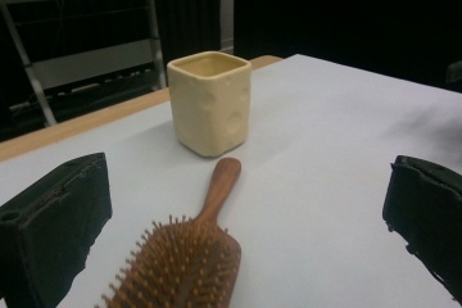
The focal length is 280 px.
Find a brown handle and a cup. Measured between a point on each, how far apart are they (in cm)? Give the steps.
Brown handle: pixel (227, 170), depth ≈ 31.8 cm
Cup: pixel (223, 117), depth ≈ 33.3 cm
Difference across the image ≈ 6.2 cm
Depth difference = 33.3 − 31.8 = 1.5 cm
Total distance = √(difference across the image² + depth difference²) = √(6.2² + 1.5²) = 6.4 cm
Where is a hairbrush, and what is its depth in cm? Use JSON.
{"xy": [180, 273], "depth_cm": 20.3}
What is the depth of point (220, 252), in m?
0.228
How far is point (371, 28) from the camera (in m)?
0.805
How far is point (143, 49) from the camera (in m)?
1.817
